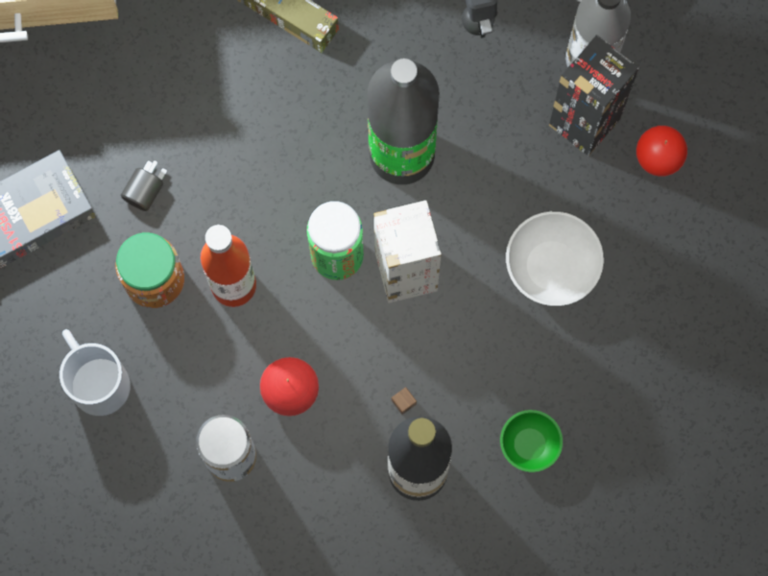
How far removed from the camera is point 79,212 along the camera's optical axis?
245.8 centimetres

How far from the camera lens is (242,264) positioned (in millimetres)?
2328

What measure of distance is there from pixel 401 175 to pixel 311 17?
0.824ft

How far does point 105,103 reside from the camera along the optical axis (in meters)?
2.54

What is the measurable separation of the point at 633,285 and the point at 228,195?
0.55m

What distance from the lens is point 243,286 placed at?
94.12 inches

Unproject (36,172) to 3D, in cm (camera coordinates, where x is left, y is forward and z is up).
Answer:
(45.7, 247.2, 15.2)

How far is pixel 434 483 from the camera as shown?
2286 millimetres

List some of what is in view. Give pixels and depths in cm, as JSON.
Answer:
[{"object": "block", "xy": [403, 400], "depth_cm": 241.4}, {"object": "bowl", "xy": [531, 441], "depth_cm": 242.0}]

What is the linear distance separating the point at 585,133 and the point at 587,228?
0.403 ft

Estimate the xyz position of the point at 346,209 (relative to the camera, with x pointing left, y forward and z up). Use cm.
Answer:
(4.7, 235.2, 9.8)

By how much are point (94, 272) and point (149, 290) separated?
0.13 metres

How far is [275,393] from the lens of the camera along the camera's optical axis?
2.38m

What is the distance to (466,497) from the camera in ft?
7.89

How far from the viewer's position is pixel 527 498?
240.6cm
